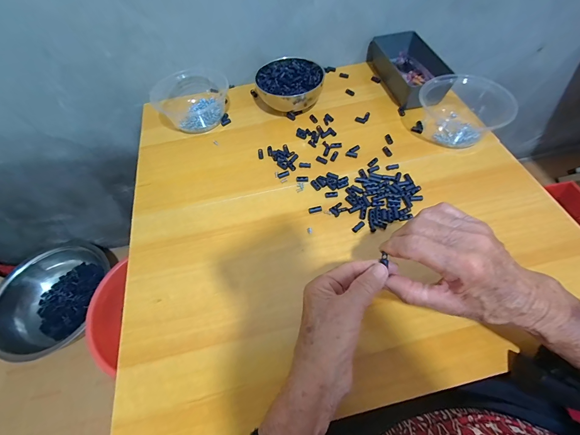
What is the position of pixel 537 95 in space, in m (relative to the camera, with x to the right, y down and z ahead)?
(0.767, -0.378, 0.870)

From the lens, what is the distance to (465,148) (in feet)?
1.482

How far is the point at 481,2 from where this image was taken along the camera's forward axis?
56.5cm

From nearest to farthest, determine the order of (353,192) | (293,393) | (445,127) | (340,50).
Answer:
(293,393)
(353,192)
(445,127)
(340,50)

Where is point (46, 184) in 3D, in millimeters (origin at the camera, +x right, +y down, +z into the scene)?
(-610, -84, 704)

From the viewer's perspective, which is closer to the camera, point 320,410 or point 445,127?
point 320,410

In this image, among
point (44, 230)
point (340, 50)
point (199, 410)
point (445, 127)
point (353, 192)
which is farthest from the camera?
point (44, 230)

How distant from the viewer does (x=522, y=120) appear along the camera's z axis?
37.60 inches

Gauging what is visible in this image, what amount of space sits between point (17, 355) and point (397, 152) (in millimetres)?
1049

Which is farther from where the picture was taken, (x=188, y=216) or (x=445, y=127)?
(x=445, y=127)

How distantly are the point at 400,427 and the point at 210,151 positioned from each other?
460mm

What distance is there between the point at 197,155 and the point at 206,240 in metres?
0.174

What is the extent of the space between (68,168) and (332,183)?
652 millimetres

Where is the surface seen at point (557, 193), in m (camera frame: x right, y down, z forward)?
(0.737, -0.067, 0.775)

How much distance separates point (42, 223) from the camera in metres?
0.812

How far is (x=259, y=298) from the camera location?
34.2 centimetres

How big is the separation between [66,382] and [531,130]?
5.340 feet

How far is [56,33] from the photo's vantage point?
459 mm

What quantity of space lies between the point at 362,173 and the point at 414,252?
22.5cm

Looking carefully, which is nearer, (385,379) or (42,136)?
(385,379)

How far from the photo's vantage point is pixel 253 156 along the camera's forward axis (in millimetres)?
478

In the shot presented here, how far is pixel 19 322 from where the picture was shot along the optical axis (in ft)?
2.553

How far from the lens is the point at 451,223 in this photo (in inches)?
9.95
